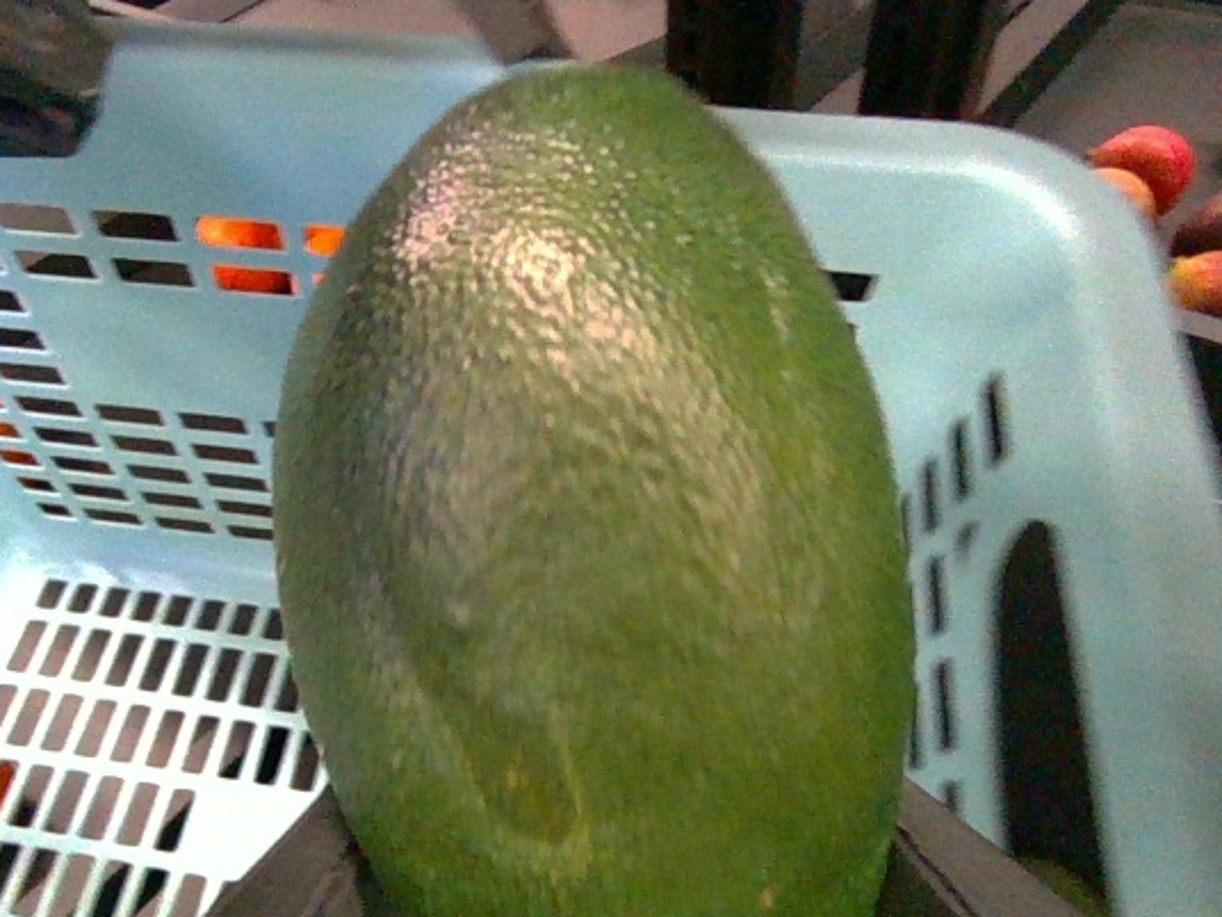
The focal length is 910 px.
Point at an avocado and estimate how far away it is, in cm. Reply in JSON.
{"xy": [587, 585], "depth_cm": 6.5}
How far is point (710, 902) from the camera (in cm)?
6.9
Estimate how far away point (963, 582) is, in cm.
20.0
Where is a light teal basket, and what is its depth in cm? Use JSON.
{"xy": [1134, 450], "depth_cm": 15.8}
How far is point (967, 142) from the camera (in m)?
0.196
